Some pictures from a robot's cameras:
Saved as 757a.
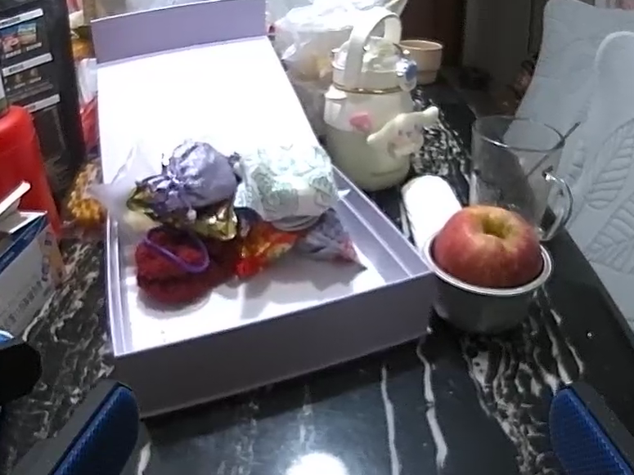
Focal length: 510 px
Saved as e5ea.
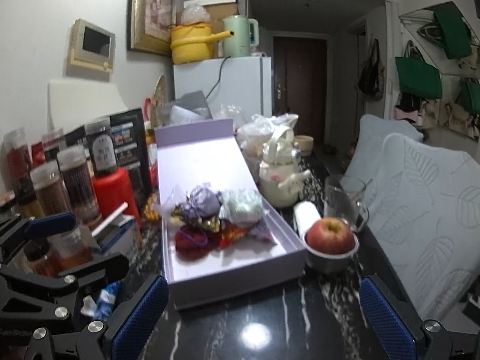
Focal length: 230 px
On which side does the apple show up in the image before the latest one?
right
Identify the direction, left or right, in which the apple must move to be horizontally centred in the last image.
left
